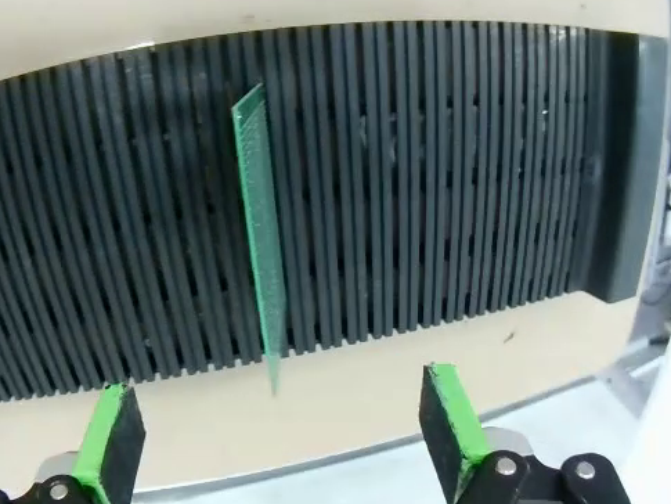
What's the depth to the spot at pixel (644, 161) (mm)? I'd estimate 265mm.
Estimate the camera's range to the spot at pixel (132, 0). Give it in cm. Somewhere near 20.5cm.
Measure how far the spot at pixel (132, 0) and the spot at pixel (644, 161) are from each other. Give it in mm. I get 300mm.
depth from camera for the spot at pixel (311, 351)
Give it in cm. It's 28.2cm away.
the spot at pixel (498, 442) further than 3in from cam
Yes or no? yes
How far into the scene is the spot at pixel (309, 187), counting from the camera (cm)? Somewhere near 24.6cm.
